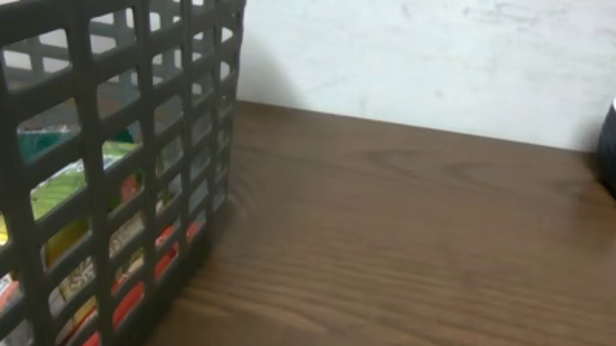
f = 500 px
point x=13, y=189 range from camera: 16cm
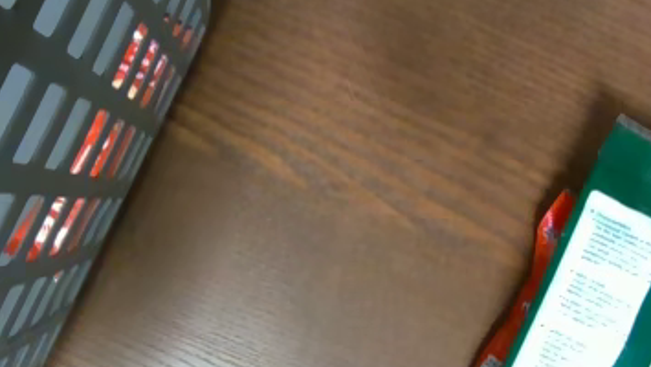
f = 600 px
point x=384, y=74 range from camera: 38cm
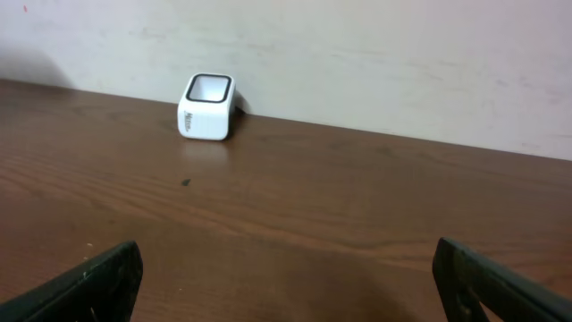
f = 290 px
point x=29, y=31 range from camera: 63cm
